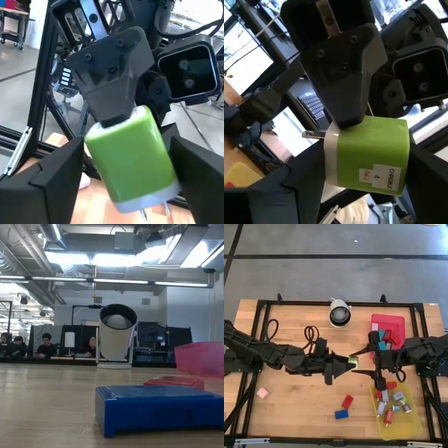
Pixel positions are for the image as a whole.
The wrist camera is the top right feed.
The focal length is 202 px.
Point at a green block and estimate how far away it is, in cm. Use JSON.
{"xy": [368, 153], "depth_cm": 9.4}
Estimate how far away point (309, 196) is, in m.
0.073
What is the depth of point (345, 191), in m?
0.583
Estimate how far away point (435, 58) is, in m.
0.173
